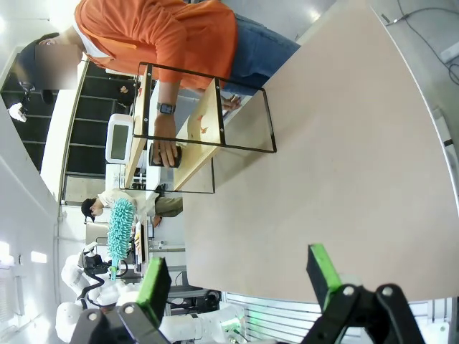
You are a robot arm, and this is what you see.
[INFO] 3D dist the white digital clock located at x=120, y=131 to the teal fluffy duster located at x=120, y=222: 452 mm
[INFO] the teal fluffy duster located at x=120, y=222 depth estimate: 958 mm
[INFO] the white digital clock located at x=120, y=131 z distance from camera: 656 mm
